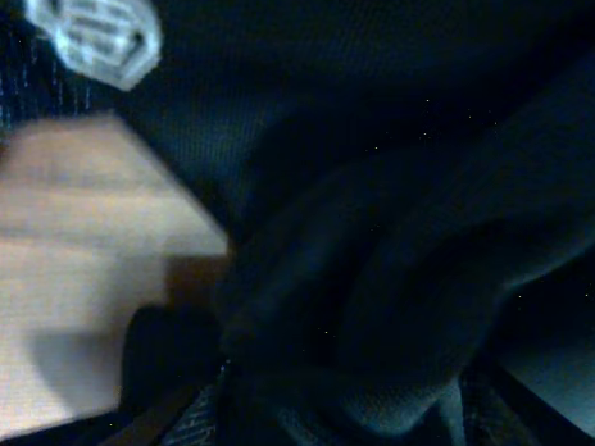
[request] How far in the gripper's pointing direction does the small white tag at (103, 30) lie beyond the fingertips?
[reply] The approach depth from the fingertips to the small white tag at (103, 30) is about 1.2 cm.
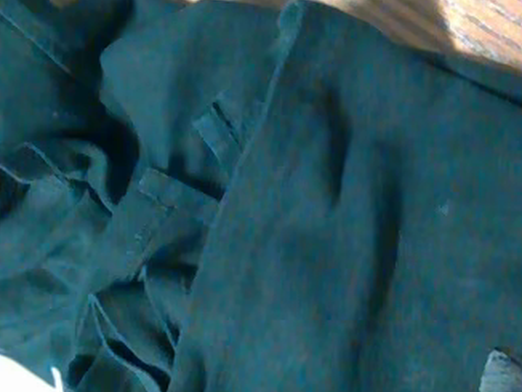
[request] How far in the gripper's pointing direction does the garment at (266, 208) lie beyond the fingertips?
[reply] The approach depth from the fingertips to the garment at (266, 208) is about 11.0 cm.
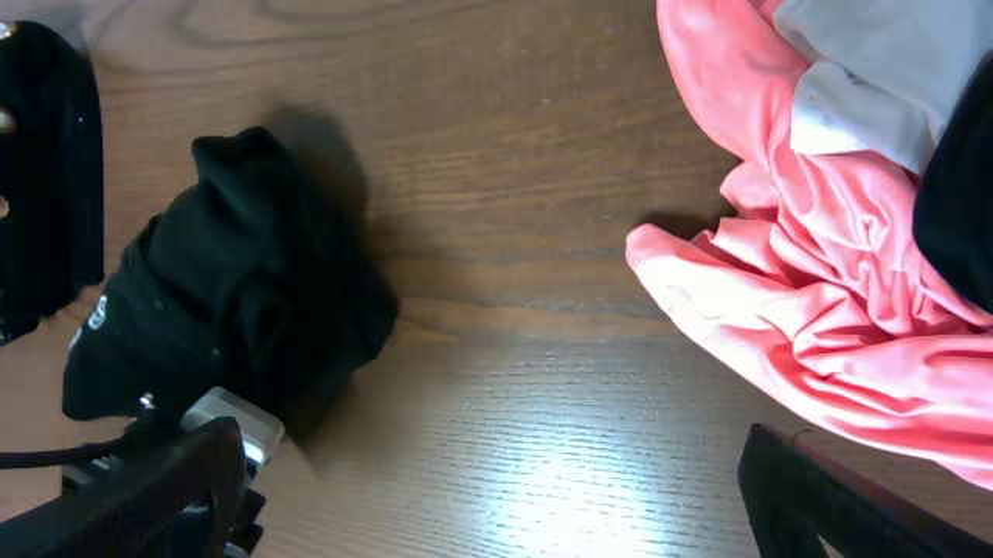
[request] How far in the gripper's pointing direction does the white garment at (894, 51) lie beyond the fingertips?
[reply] The approach depth from the fingertips to the white garment at (894, 51) is about 12.7 cm.
